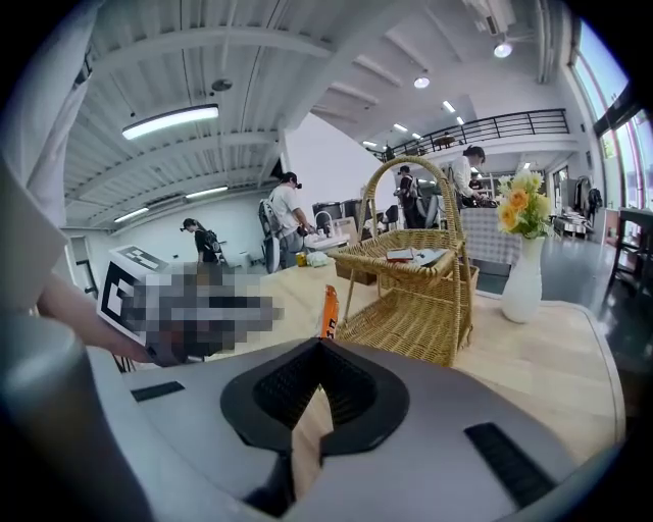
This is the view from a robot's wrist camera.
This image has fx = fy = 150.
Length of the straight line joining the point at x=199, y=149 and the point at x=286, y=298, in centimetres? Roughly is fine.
299 cm

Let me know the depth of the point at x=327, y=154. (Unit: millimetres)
2793 mm

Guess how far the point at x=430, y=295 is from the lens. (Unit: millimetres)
373 mm

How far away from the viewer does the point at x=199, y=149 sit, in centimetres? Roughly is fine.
178 cm

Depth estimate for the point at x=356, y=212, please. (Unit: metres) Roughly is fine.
3.02 m

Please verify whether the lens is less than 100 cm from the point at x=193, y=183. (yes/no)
no

